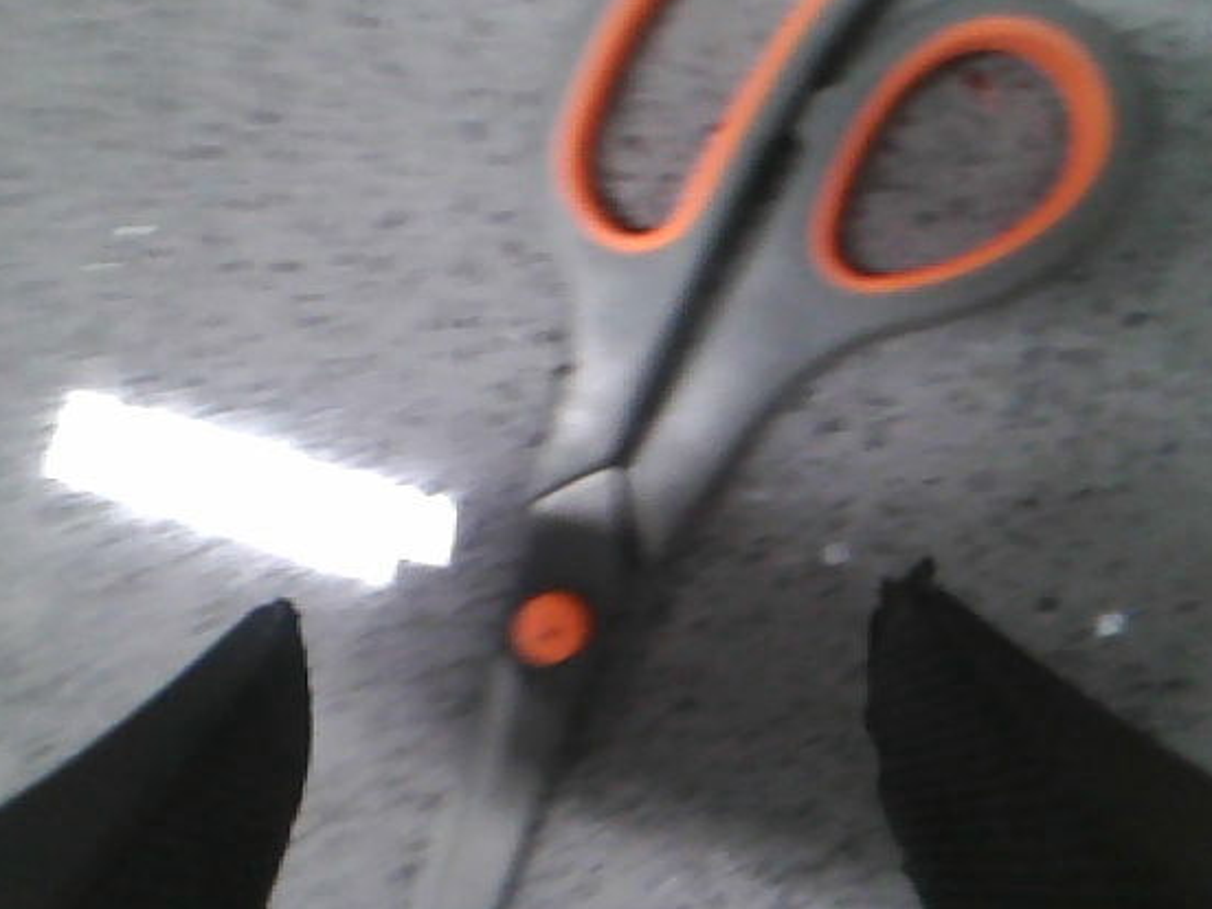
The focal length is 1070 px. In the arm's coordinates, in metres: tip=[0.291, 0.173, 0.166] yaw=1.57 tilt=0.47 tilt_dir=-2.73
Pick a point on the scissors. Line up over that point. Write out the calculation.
Scissors: at (688, 343)
Spot straight below the gripper: (658, 614)
Offset right in the picture ≈ 0.007 m
Offset up in the picture ≈ 0.039 m
Picture right, in the arm's axes = (cos(yaw), sin(yaw)) = (cos(1.57), sin(1.57)) = (0.001, 1.000)
Picture up, in the arm's axes = (-sin(yaw), cos(yaw)) = (-1.000, 0.001)
Move = offset right * picture right + offset up * picture up = 0.007 * (0.001, 1.000) + 0.039 * (-1.000, 0.001) = (-0.039, 0.007) m
Target = tip + move = (0.291, 0.173) + (-0.039, 0.007) = (0.252, 0.180) m
Distance to move = sqrt((-0.039)^2 + 0.007^2) = 0.040 m
Lined up before moving (within 0.02 m)? 0.040 >= 0.02, so no
